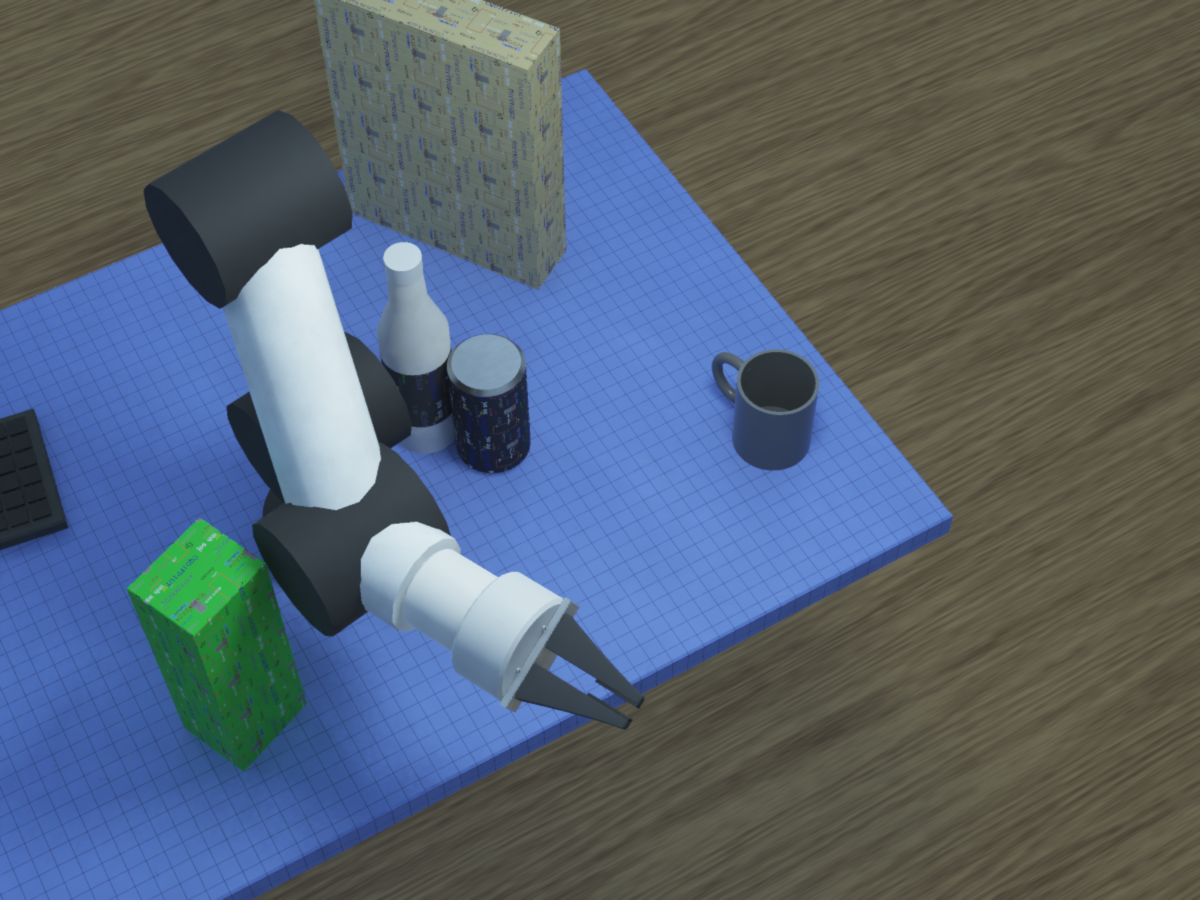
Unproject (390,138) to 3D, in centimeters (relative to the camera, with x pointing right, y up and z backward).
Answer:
(-18.9, 28.2, -170.0)

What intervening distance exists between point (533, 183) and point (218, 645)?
1.728 feet

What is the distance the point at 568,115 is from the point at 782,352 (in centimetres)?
42.2

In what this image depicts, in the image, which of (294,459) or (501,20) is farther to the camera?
(501,20)

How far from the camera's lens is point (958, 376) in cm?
277.0

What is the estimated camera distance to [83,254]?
9.559ft

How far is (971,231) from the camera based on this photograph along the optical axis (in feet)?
9.616

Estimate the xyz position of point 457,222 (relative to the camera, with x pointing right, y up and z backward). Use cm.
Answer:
(-13.2, 21.2, -174.8)

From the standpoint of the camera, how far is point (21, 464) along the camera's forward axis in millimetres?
1637

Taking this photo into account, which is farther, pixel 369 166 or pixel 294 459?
pixel 369 166

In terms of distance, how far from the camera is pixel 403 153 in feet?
5.601

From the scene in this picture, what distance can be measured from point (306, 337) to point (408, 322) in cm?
22.8

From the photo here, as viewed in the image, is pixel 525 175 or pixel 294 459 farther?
pixel 525 175

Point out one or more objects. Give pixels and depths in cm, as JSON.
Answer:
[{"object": "bottle", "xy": [416, 350], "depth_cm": 154.5}]

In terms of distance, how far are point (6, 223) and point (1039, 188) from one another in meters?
1.630

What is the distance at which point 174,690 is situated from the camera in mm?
1445

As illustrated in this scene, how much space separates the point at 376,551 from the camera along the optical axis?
1.320 meters

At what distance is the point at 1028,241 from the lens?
9.575 ft
